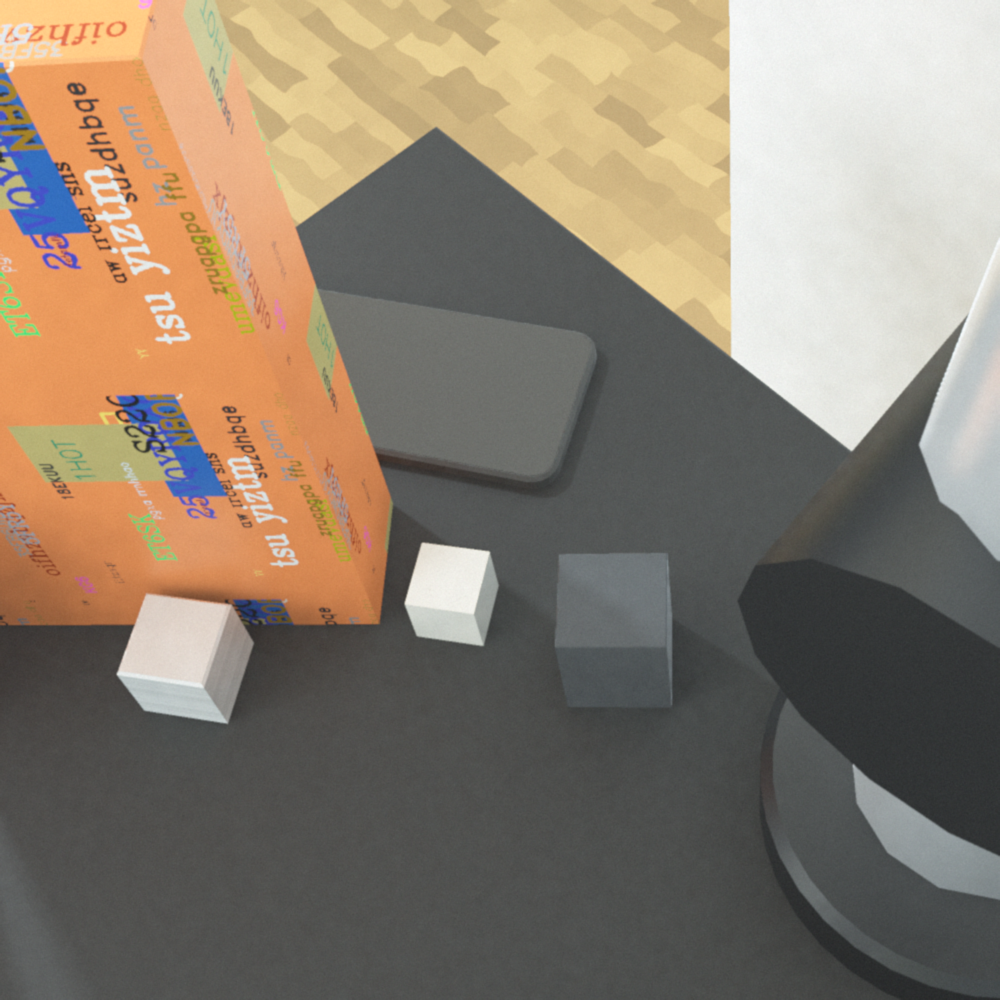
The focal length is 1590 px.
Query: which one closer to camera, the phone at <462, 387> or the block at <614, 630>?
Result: the block
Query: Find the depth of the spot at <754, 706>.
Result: 22.4 in
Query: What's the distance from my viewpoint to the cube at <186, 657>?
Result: 22.5 in
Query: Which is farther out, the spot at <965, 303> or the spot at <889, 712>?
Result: the spot at <965, 303>
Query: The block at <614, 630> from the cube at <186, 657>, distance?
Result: 6.1 in
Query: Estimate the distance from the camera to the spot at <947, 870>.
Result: 18.8 in
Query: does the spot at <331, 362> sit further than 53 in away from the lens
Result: no
